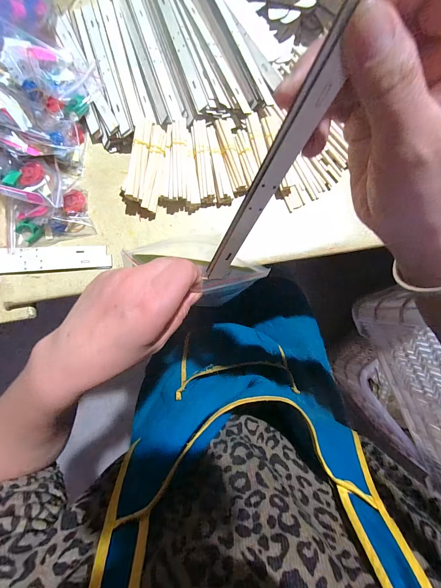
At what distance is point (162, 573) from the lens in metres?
0.178

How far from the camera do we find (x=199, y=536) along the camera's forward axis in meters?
0.195

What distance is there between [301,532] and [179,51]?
0.523 meters

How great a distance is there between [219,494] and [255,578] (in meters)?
0.067

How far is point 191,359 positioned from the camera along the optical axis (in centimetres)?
49.1

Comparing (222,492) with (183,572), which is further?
(222,492)

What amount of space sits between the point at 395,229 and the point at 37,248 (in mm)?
398

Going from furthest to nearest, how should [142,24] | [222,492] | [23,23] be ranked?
[142,24] → [23,23] → [222,492]

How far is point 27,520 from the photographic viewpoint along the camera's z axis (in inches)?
8.86

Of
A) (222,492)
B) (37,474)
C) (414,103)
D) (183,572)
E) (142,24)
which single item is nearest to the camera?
(414,103)

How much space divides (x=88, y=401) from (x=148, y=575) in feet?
3.174

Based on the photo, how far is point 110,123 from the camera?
13.41 inches

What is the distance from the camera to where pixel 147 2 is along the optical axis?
0.352m

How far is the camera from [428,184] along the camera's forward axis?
128mm

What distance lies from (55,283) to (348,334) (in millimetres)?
872

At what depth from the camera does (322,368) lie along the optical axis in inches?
19.28

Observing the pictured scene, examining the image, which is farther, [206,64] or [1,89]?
[206,64]

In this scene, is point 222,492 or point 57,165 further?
point 57,165

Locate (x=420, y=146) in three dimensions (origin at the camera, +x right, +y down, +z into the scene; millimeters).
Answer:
(89, -66, 116)

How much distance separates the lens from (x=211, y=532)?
196 mm

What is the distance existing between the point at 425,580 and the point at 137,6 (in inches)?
25.42

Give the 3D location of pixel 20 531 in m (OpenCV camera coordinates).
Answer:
(-0.158, 0.186, 0.216)

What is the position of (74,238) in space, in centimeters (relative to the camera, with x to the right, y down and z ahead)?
(-19.9, -7.7, 35.8)
